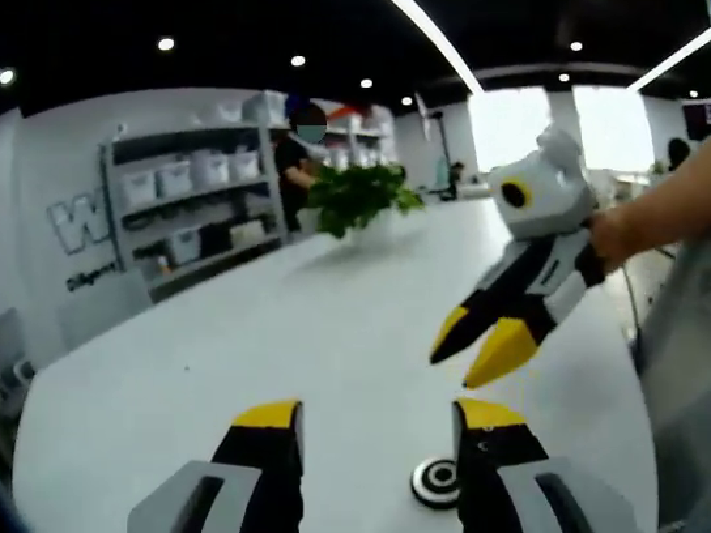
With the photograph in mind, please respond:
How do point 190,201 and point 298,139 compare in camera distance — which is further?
point 190,201

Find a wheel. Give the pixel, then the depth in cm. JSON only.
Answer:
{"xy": [437, 481], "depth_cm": 13.9}

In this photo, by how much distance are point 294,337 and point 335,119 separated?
375.3cm

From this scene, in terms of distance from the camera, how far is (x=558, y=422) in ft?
0.536

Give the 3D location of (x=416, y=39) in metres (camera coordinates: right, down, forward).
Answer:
(0.783, -3.167, 2.862)

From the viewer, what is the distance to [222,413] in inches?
10.48

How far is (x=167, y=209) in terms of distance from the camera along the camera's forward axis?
2.072m

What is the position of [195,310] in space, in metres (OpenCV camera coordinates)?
(-0.431, 0.114, 0.654)

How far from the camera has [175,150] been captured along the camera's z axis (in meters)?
1.981

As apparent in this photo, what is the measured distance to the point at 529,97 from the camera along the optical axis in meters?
3.658

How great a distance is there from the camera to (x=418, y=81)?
4098 millimetres

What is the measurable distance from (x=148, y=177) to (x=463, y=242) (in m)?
1.980

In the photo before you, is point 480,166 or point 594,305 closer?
point 594,305

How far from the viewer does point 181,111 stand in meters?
2.057

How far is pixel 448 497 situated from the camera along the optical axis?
0.125 meters

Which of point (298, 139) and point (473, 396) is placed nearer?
point (473, 396)

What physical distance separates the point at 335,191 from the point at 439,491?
0.737 m

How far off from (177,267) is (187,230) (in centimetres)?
30.5

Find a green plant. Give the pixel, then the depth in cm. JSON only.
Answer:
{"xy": [356, 195], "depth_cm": 77.5}
